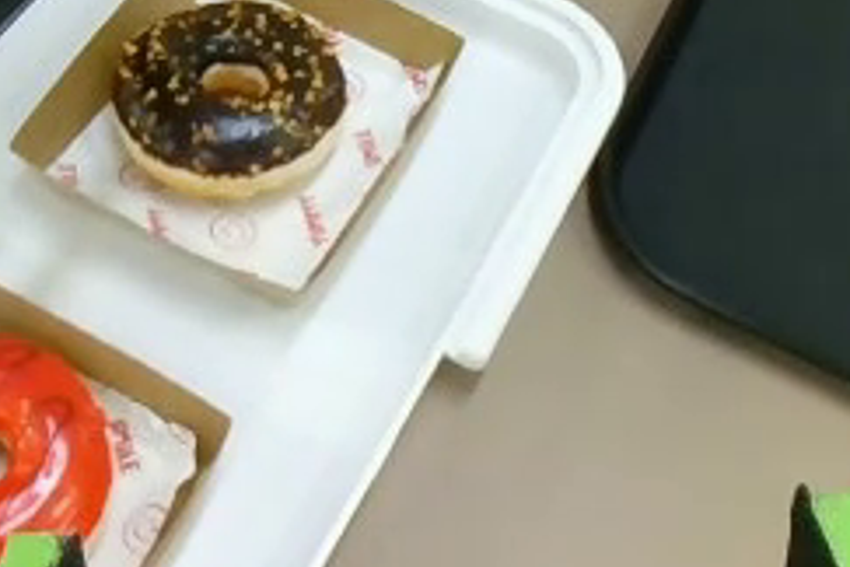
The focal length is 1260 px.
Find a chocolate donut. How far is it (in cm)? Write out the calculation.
Location: (229, 92)
Endpoints: (113, 99), (344, 99)
Size in the image = 344 - 113 = 231 px
Real size ~ 9.2 cm
Depth = focal length * real size / size in the image = 1260 * 9.2 / 231 = 50.2 cm
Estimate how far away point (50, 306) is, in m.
0.470
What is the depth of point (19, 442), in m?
0.406
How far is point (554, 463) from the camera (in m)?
0.460
